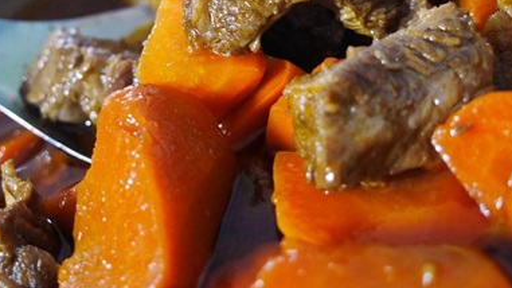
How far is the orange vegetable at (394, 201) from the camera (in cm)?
22.0
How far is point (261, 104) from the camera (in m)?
0.251
